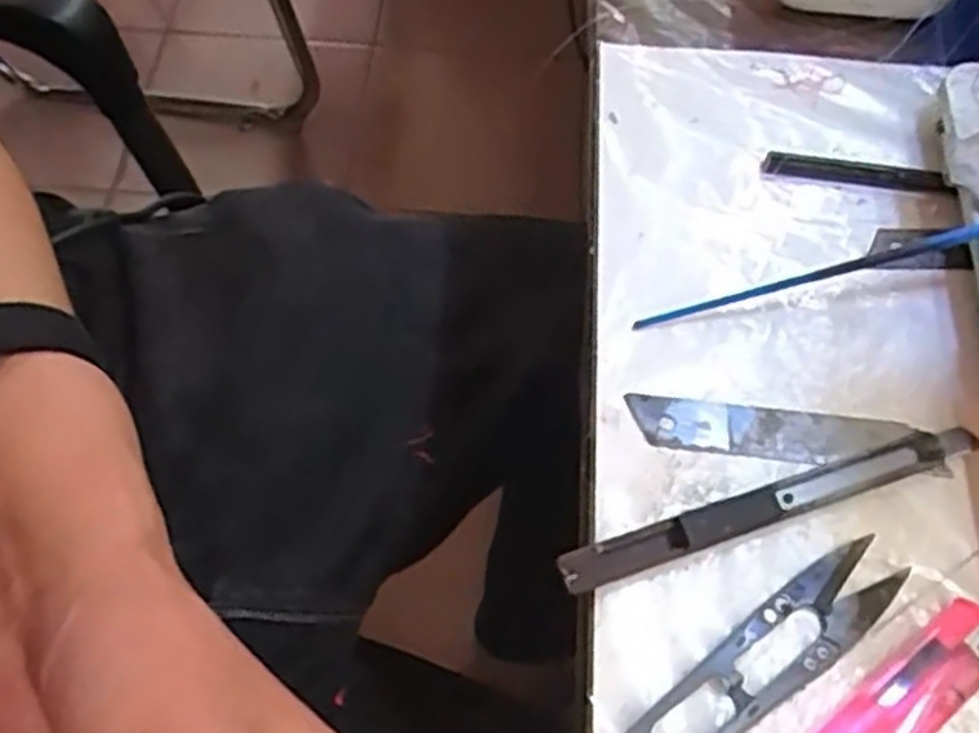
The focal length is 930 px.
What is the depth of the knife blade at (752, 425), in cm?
29.6
